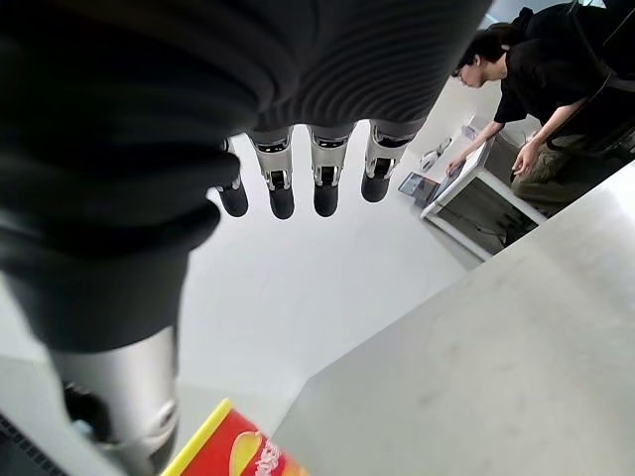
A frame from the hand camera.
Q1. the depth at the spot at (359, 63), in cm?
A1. about 6.6 centimeters

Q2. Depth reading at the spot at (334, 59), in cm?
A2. about 6.3 centimeters

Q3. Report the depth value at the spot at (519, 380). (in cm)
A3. about 30.9 centimeters

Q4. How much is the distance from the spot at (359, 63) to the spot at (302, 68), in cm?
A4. about 1.3 centimeters

